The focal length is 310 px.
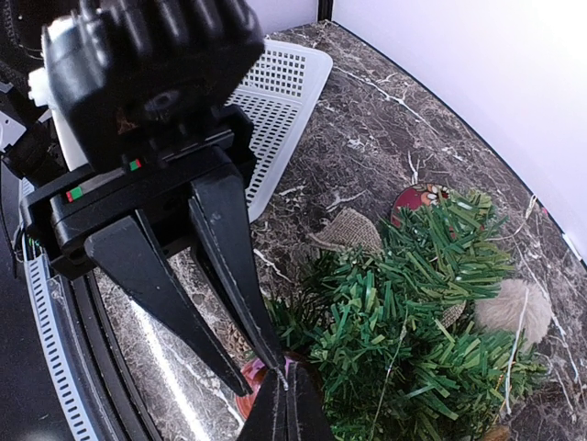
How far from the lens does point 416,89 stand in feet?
1.908

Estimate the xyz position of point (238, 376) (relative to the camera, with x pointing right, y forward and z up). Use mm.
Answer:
(-17, 108, -58)

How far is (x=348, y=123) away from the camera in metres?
0.527

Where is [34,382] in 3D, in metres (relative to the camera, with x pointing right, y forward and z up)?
(-0.359, 0.309, -0.231)

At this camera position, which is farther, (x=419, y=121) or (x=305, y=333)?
(x=419, y=121)

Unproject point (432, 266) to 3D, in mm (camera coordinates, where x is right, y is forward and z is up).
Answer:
(67, 131, -21)

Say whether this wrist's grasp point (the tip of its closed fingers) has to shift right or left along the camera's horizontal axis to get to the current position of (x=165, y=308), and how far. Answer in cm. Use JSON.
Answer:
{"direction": "left", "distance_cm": 4.0}

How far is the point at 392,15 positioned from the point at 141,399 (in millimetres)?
839

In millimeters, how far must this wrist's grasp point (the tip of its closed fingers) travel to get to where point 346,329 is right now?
43

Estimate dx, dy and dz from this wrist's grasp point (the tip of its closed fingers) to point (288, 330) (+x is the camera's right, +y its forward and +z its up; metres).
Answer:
(0.001, 0.063, -0.005)

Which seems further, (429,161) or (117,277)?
(429,161)

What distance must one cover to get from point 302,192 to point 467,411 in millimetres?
375

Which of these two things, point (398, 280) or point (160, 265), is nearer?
point (160, 265)

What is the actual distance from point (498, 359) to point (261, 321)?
0.105m

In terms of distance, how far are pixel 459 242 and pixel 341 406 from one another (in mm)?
90

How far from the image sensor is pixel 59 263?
0.318ft

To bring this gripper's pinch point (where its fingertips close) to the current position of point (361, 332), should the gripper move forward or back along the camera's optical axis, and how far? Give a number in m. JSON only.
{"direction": "forward", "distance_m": 0.032}

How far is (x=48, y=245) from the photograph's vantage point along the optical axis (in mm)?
93

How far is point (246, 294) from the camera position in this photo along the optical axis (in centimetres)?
10.9

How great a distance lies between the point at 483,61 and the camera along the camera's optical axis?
1.479 ft

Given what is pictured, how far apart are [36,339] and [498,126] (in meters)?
0.872

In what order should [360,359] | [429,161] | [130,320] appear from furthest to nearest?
[429,161]
[130,320]
[360,359]

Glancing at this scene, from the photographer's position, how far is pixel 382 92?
57.2cm

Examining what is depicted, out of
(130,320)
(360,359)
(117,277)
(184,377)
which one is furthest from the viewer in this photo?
(130,320)

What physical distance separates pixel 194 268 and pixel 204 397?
166 mm

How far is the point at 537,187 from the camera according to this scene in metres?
0.468

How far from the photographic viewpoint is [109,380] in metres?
0.327
